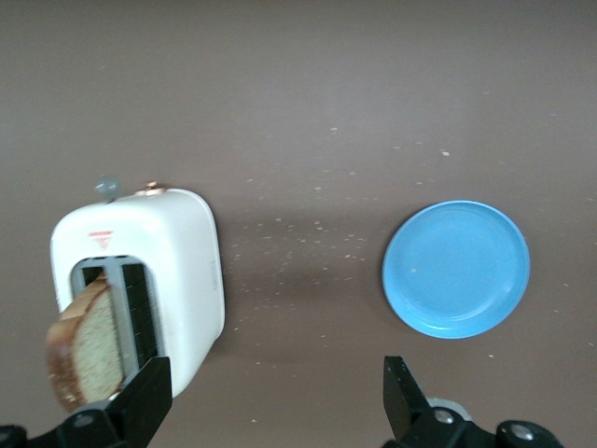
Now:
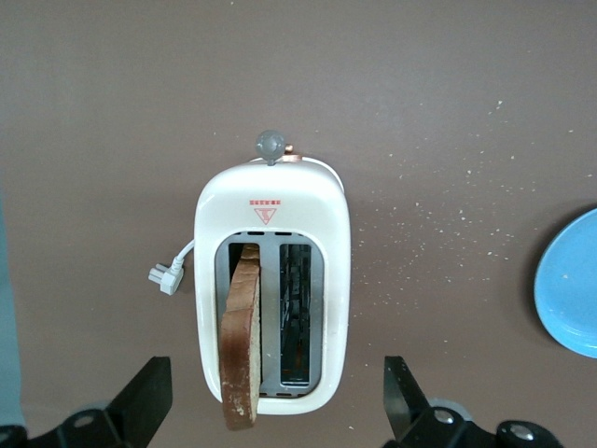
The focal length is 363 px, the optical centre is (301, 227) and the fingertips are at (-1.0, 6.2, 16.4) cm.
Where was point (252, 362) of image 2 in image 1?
[84, 360]
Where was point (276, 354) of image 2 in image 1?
[132, 354]
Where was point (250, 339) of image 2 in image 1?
[75, 341]
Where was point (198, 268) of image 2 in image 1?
[59, 289]
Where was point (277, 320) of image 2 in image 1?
[128, 326]
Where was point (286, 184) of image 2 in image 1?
[116, 217]
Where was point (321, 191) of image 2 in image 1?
[144, 221]
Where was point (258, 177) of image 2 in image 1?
[96, 214]
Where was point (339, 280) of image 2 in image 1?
[171, 290]
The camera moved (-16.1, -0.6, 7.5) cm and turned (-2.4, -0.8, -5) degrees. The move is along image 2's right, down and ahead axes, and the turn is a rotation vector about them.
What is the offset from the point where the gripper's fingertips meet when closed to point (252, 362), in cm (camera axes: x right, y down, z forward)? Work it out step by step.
In image 1: (84, 360)
Lens distortion: small
Without the rotation = (84, 360) rotated by (2.4, 0.8, 5) degrees = (84, 323)
Shift in x = 84 − 252 = -168 px
Pixels from centre = 84 − 301 = -217 px
Depth = (focal length × move right − pixels from centre × move ahead) ÷ shift = (363 × (-16.1) − (-217) × 7.5) ÷ (-168) = (-5844.3 − (-1627.5)) ÷ (-168) = -4216.8 ÷ (-168) = 25.1 cm
Right of the camera = (x − centre x) × depth ÷ focal length = (252 − 301) × 25.1 ÷ 363 = -3.4 cm
Down from the camera = (y − centre y) × depth ÷ focal length = (362 − 227) × 25.1 ÷ 363 = 9.3 cm
From the fingertips = (right, down, depth) − fingertips = (-3.4, 9.3, 25.1) − (-1.0, 6.2, 16.4) = (-2.4, 3.1, 8.7) cm
Between the fingers? no
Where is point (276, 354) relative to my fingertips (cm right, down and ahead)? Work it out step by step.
In image 1: (132, 354)
Lens distortion: small
Without the rotation = (132, 354) rotated by (2.4, 0.8, 5) degrees = (131, 322)
Shift in x = 131 − 276 = -145 px
Pixels from centre = 131 − 301 = -170 px
Depth = (focal length × move right − pixels from centre × move ahead) ÷ shift = (363 × (-16.1) − (-170) × 7.5) ÷ (-145) = (-5844.3 − (-1275)) ÷ (-145) = -4569.3 ÷ (-145) = 31.5 cm
Right of the camera = (x − centre x) × depth ÷ focal length = (276 − 301) × 31.5 ÷ 363 = -2.2 cm
Down from the camera = (y − centre y) × depth ÷ focal length = (354 − 227) × 31.5 ÷ 363 = 11.0 cm
From the fingertips = (right, down, depth) − fingertips = (-2.2, 11.0, 31.5) − (-1.0, 6.2, 16.4) = (-1.2, 4.8, 15.1) cm
Between the fingers? no
